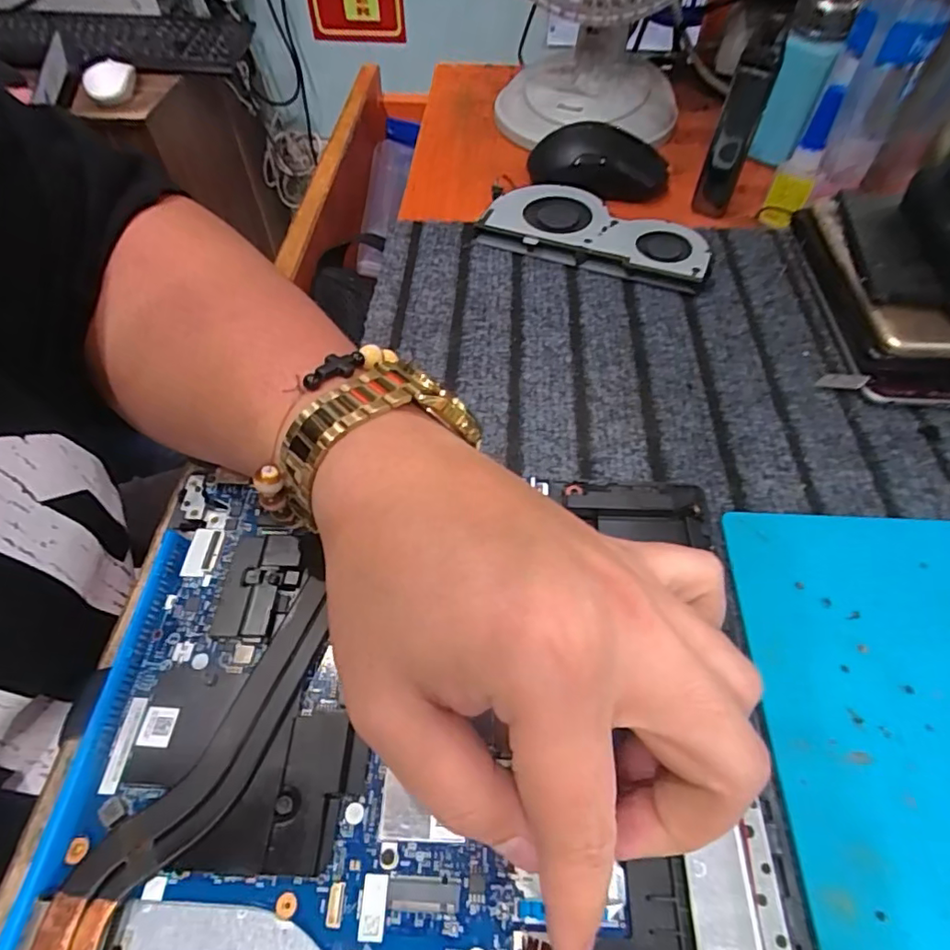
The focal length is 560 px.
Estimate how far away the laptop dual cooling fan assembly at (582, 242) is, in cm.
37.5
